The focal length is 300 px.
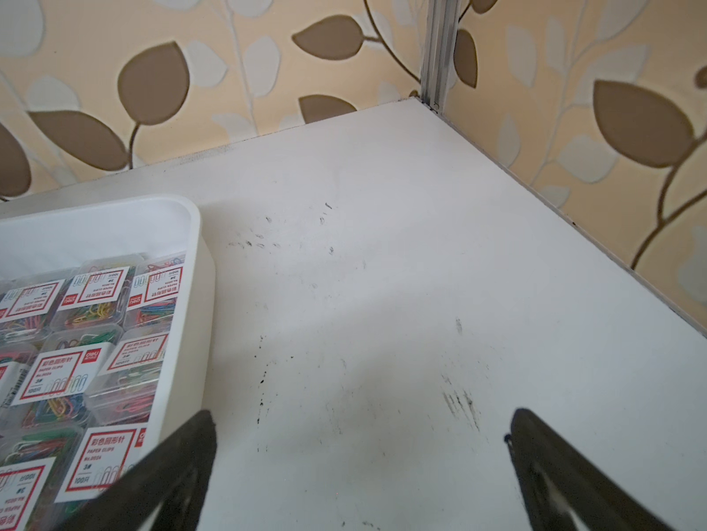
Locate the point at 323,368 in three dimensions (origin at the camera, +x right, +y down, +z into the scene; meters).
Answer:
(-0.023, 0.077, 0.239)

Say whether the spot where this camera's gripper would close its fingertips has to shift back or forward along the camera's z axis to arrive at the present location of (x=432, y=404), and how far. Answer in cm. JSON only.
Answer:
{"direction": "forward", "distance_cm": 12.0}

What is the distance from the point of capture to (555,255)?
290 millimetres

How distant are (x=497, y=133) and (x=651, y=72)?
0.205 meters

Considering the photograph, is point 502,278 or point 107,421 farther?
point 502,278

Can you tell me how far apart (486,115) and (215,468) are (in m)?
0.539

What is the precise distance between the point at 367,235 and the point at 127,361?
23.0cm

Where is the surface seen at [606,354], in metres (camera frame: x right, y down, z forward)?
(0.197, 0.064, 0.228)

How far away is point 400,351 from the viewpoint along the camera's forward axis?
24.3 cm

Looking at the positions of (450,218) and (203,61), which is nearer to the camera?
(450,218)

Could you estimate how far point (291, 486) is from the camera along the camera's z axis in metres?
0.193

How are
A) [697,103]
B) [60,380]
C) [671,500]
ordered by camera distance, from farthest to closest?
[697,103] > [60,380] > [671,500]

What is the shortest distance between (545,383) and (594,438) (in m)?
0.038

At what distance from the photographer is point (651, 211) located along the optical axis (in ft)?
0.983

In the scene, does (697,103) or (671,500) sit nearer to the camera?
(671,500)

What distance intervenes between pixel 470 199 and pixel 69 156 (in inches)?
21.60

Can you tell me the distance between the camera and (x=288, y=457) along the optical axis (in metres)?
0.203

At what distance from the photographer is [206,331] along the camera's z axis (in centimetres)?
24.8

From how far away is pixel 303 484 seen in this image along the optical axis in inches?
7.60

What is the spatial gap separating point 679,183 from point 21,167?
2.540 ft

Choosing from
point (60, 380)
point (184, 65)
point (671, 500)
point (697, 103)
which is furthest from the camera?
point (184, 65)

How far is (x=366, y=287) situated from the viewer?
0.932 feet

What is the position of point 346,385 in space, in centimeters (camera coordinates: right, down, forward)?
(-0.5, 8.5, 22.9)

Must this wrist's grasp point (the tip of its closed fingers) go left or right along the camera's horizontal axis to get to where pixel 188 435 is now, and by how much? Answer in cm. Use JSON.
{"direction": "left", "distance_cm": 4.9}

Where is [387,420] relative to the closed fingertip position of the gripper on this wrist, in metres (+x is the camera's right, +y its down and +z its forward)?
(0.022, 0.053, 0.116)

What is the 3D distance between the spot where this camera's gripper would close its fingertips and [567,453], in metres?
0.056

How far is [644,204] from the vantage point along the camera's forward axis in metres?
0.303
